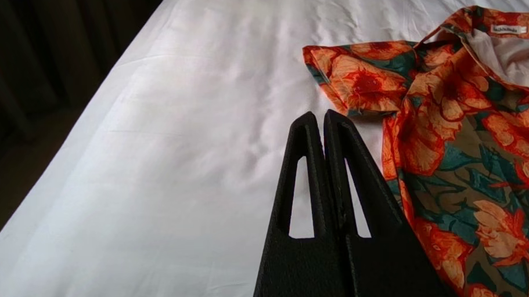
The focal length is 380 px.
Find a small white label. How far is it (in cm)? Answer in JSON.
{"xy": [515, 29], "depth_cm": 64.7}
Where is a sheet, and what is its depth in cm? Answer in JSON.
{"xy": [122, 259], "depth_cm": 26.9}
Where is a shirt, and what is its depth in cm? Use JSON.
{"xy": [517, 105], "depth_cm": 49.8}
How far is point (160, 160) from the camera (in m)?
0.34
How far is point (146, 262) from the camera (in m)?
0.27
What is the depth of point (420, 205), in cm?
35.7
